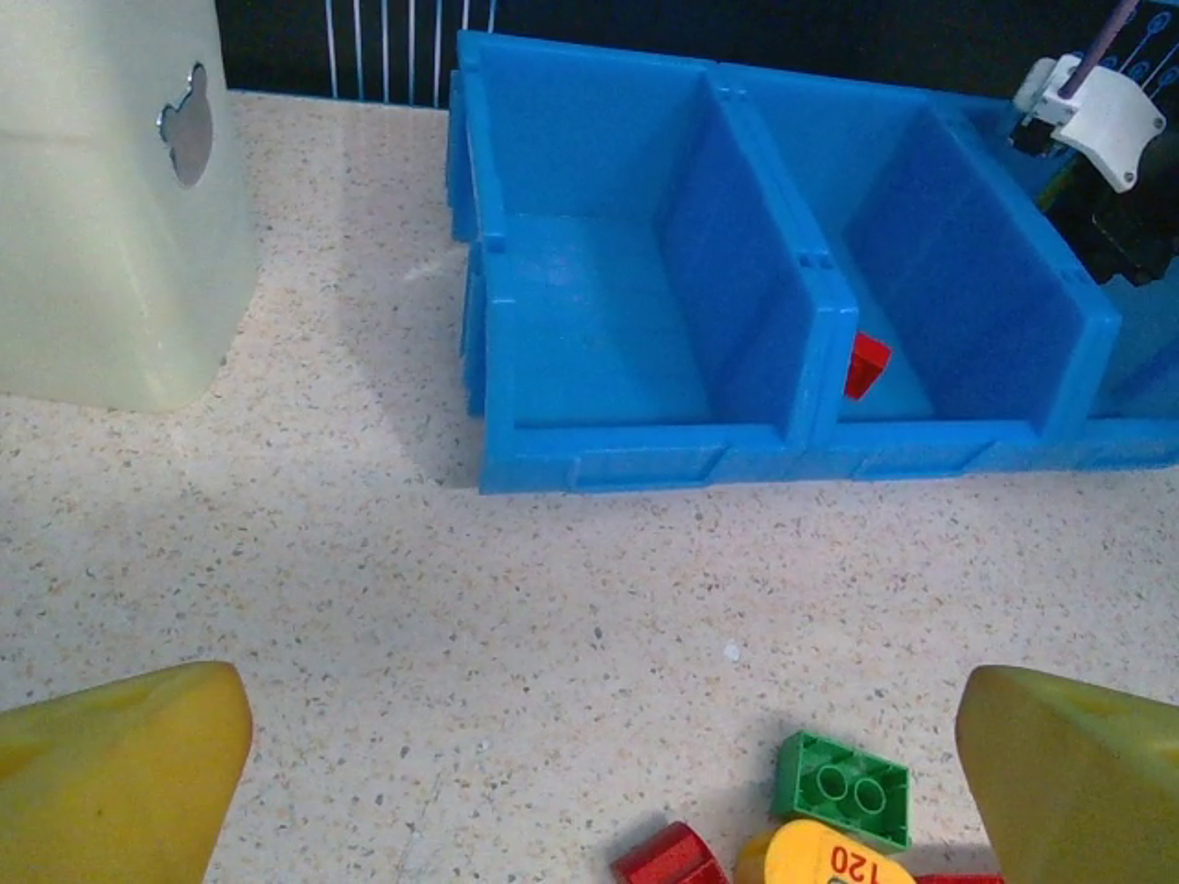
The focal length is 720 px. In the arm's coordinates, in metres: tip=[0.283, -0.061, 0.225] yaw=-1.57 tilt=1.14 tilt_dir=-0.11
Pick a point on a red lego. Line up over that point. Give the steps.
Red lego: at (870, 358)
Spot straight below the gripper: (466, 879)
Gap right in the image ~ 0.203 m
Gap up in the image ~ 0.266 m
Image right, in the arm's axes = (cos(yaw), sin(yaw)) = (cos(-1.57), sin(-1.57)) = (0.001, -1.000)
Image up, in the arm's axes = (-sin(yaw), cos(yaw)) = (1.000, 0.001)
Move = gap right * image right + gap up * image up = 0.203 * (0.001, -1.000) + 0.266 * (1.000, 0.001) = (0.266, -0.203) m
Goal = tip + move = (0.283, -0.061) + (0.266, -0.203) = (0.549, -0.264) m
Length of the move = sqrt(0.266**2 + (-0.203)**2) = 0.335 m
Already lined up (within 0.02 m)? 0.335 >= 0.02, so no
